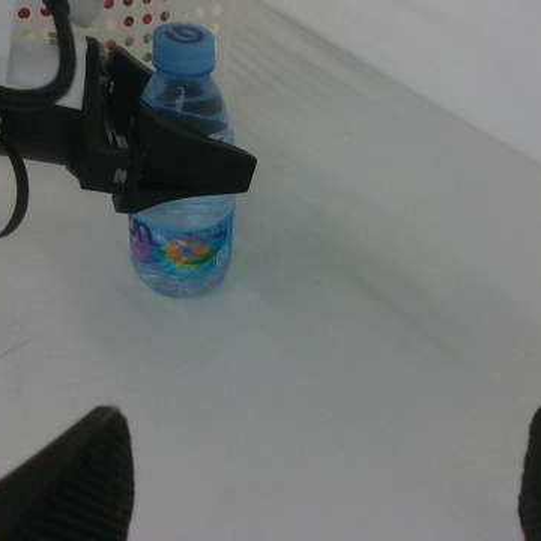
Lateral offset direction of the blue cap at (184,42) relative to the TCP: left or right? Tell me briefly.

In this image, the blue cap at (184,42) sits on the gripper's left.

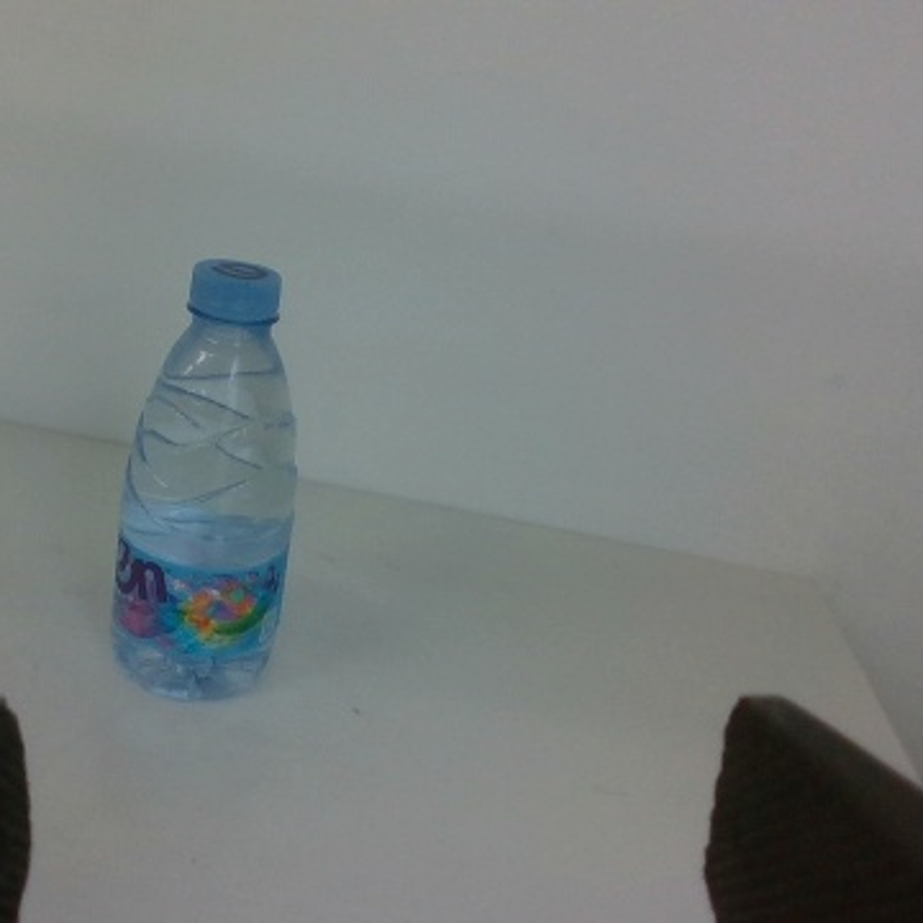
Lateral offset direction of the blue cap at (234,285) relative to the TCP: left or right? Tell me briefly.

In this image, the blue cap at (234,285) sits on the gripper's left.

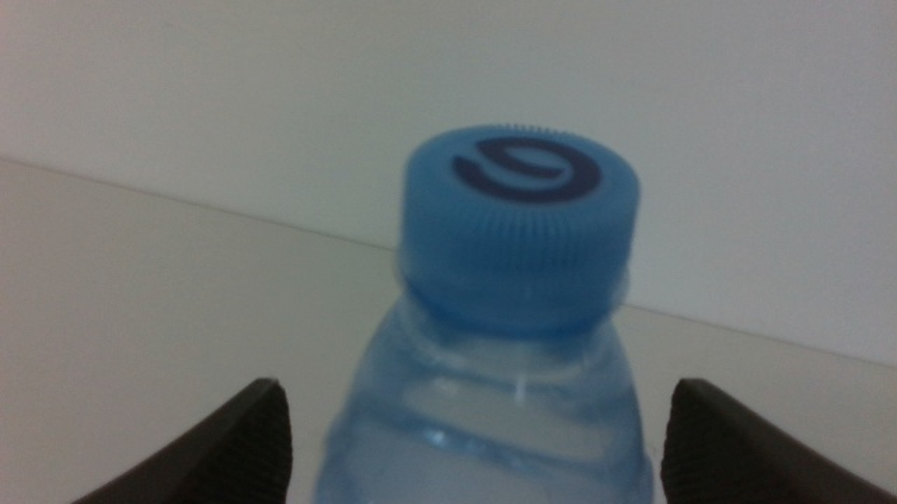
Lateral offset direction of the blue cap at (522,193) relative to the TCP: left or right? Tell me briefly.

In this image, the blue cap at (522,193) sits on the gripper's right.

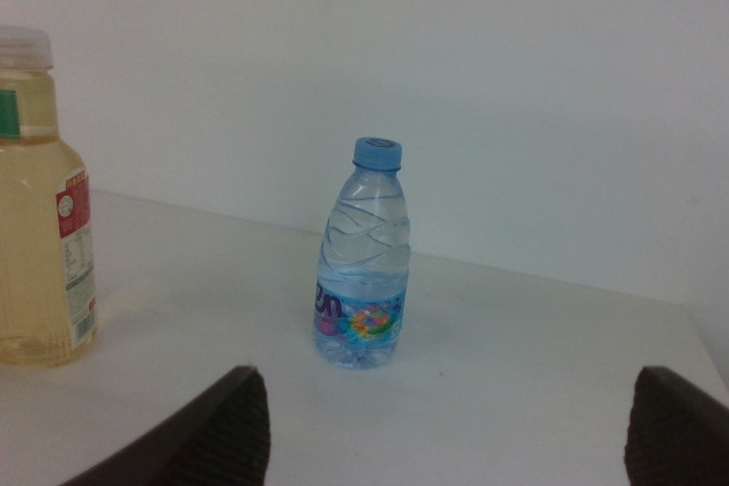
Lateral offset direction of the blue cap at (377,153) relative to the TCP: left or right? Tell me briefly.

In this image, the blue cap at (377,153) sits on the gripper's left.

